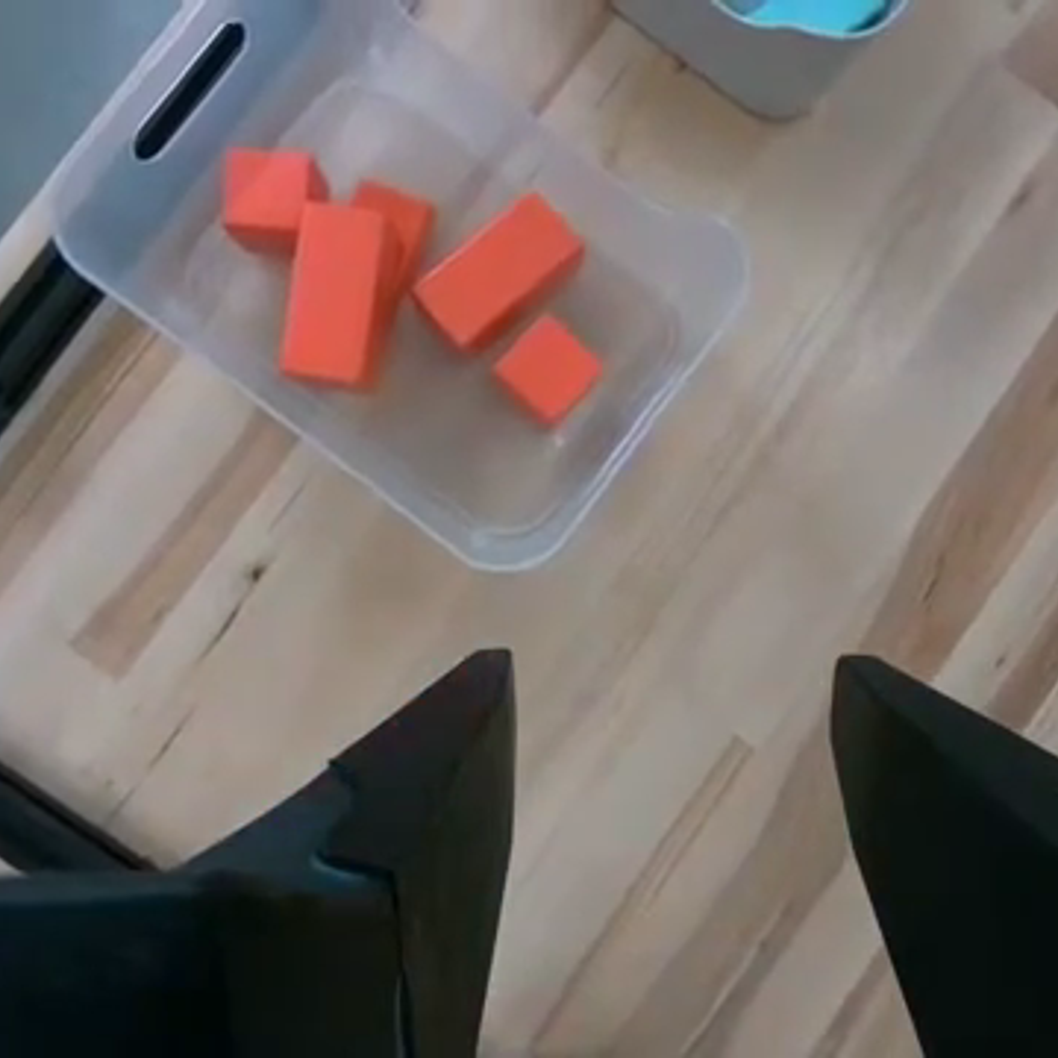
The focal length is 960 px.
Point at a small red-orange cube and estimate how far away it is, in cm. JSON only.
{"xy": [545, 368], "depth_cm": 35.4}
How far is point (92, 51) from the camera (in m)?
1.220
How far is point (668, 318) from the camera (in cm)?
38.7
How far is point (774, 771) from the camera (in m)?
0.386
